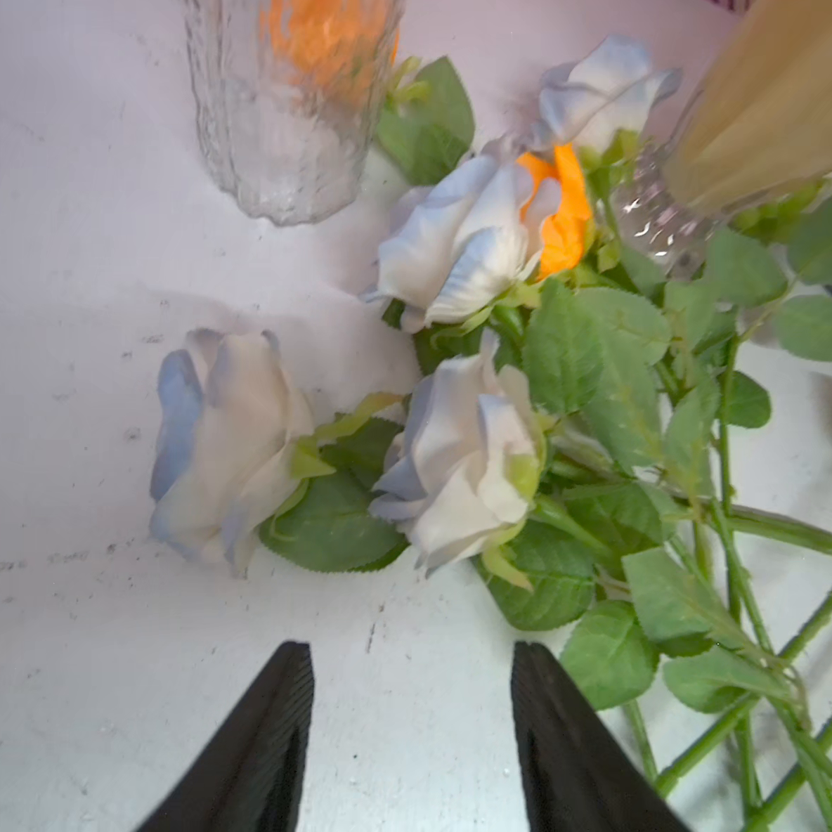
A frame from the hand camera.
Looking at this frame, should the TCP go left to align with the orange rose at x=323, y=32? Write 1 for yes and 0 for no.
1
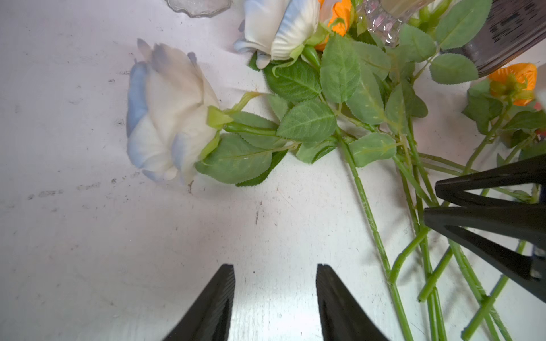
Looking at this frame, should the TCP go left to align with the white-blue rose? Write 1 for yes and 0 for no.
1
